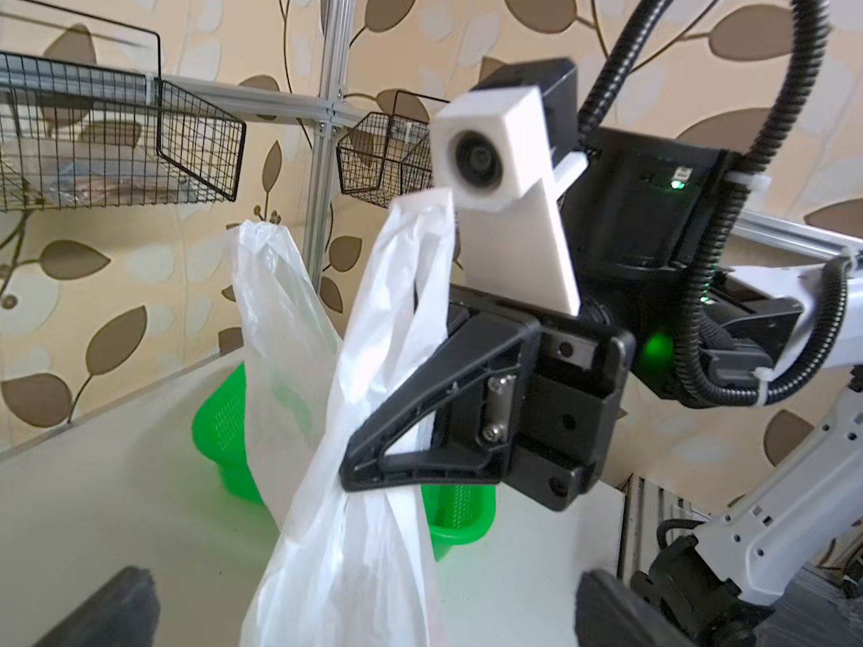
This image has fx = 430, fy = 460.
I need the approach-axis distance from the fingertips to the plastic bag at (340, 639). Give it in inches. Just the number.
1.1

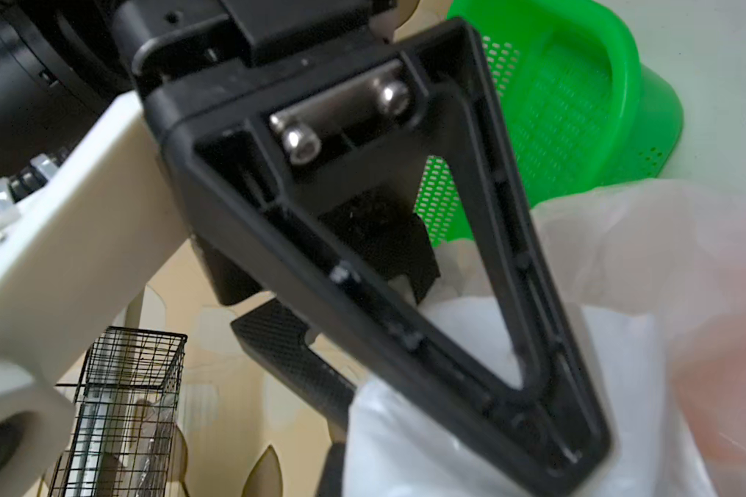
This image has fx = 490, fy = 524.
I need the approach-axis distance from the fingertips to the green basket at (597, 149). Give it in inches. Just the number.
8.5

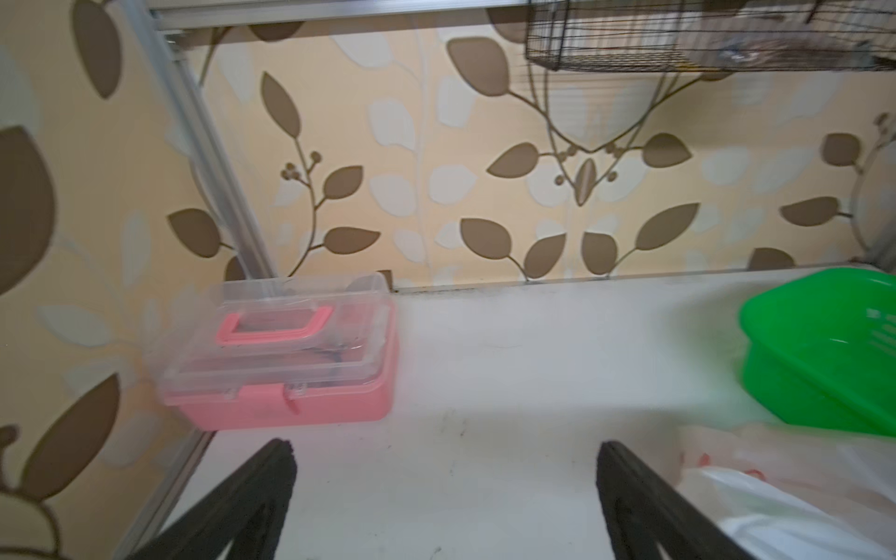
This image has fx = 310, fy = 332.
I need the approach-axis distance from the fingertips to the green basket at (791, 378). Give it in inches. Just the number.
7.5

